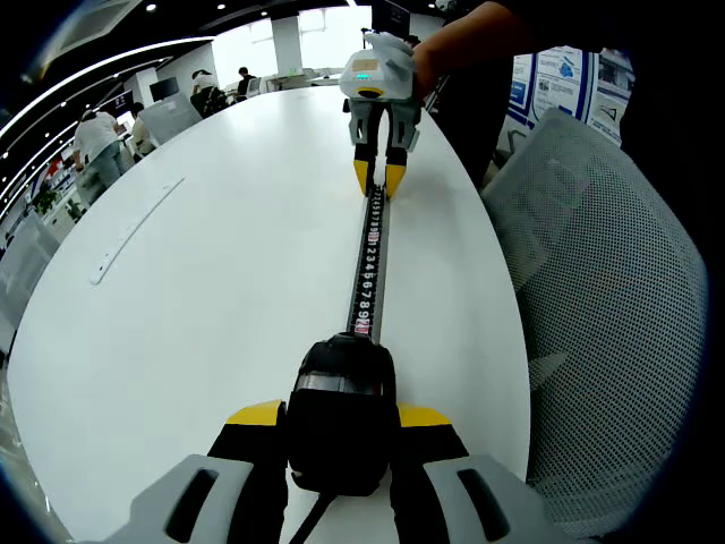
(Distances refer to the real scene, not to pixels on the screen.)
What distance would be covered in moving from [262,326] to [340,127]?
21.69 inches

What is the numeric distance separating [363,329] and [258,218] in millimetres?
203

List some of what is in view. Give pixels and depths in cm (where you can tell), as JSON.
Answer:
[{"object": "grey mesh chair", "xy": [599, 260]}, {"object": "black tape measure case", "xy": [341, 379], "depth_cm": 8.5}]

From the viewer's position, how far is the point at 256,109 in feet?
2.743

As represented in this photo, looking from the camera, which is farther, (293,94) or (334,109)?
(293,94)

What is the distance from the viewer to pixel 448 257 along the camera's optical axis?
9.32 inches

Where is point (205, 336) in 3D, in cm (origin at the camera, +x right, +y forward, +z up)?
(-13.2, 19.0, -4.3)

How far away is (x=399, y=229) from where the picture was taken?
0.865ft

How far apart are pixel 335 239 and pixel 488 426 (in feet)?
0.756

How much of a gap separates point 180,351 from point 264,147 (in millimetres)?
468

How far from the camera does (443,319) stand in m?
0.195

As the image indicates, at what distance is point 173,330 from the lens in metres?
0.192

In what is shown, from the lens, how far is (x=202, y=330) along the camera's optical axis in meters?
0.193

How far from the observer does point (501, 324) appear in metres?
0.188

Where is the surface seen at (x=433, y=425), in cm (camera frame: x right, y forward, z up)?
(3.4, 8.3, -5.6)

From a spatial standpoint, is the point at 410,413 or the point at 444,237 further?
the point at 444,237

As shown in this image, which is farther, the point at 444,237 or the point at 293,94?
the point at 293,94

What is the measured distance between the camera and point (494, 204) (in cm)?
29.4
